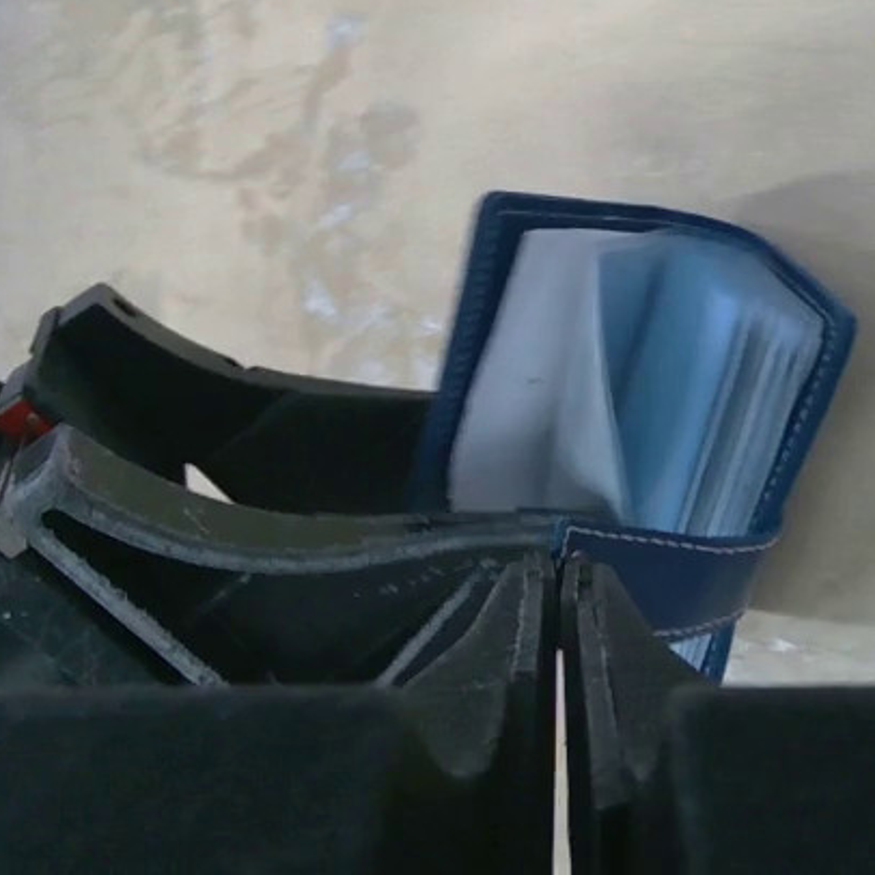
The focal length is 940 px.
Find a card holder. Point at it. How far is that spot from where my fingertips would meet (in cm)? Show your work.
Where the fingertips would meet: pixel (559, 599), depth ≈ 14.6 cm
Card holder: pixel (649, 337), depth ≈ 18.7 cm
Ahead = object depth − fingertip depth = 18.7 − 14.6 = 4.1 cm
Right of the fingertips ≈ 1.7 cm
Down from the fingertips ≈ -4.2 cm
Straight-line distance = √(ahead² + right² + down²) = √(4.1² + 1.7² + (-4.2)²) = 6.1 cm
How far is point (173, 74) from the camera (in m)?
0.446
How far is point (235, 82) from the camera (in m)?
0.406
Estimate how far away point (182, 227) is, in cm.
44.7
